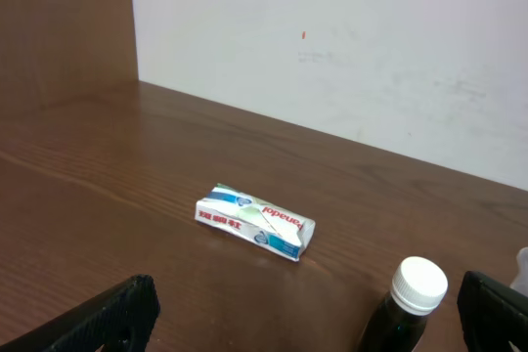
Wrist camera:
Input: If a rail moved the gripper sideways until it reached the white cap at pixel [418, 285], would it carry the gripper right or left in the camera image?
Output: right
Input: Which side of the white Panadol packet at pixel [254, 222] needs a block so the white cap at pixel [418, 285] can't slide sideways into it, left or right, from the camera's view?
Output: right
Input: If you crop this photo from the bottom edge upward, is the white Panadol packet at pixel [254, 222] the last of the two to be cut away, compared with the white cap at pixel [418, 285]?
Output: yes
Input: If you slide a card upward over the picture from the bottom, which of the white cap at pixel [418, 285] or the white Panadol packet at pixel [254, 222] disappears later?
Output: the white Panadol packet
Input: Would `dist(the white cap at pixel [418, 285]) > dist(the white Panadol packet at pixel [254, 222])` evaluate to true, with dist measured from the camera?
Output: no
